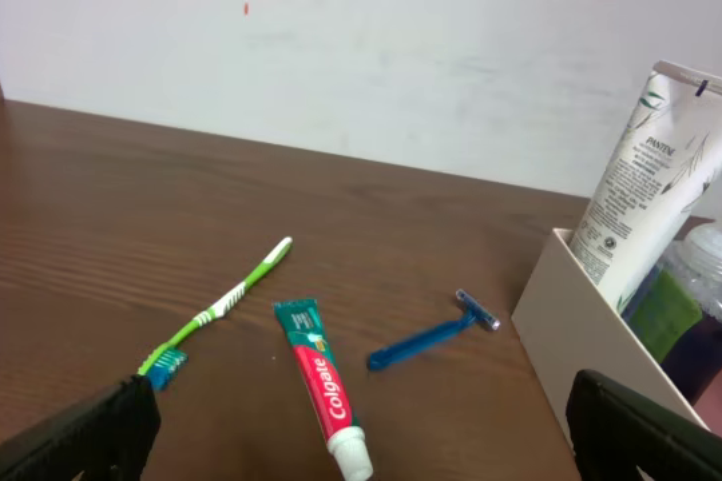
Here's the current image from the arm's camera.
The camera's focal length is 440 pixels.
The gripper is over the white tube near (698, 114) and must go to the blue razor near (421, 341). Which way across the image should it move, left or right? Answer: left
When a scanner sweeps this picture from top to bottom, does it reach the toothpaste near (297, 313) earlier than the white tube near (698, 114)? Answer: no
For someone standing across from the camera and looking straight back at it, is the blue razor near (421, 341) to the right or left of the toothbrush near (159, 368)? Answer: left
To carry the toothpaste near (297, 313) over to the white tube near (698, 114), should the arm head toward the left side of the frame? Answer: no
